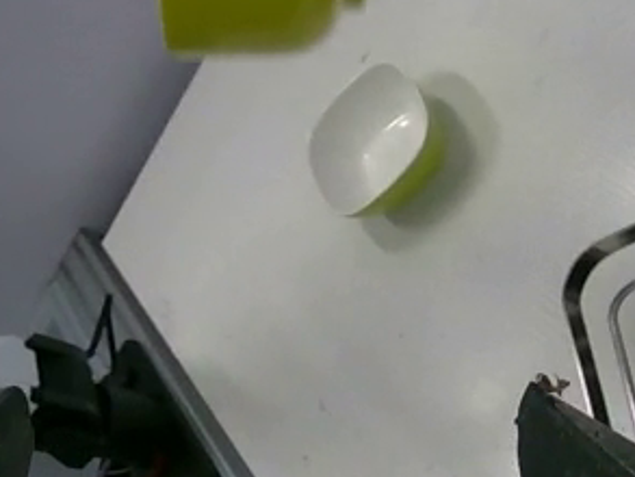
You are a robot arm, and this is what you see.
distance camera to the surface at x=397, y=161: 637 millimetres
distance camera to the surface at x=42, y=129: 878 millimetres
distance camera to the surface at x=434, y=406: 549 millimetres
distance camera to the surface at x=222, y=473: 666 millimetres
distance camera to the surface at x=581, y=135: 533 millimetres
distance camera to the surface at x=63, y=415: 639 millimetres
